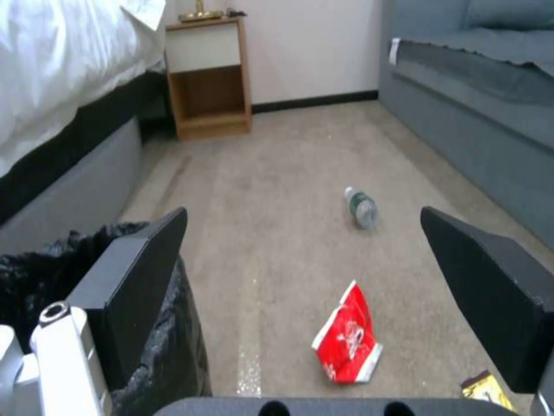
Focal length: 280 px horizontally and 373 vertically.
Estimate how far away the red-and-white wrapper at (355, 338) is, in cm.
49.4
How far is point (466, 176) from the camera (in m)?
0.961
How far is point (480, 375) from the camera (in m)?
0.448
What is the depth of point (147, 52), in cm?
119.9
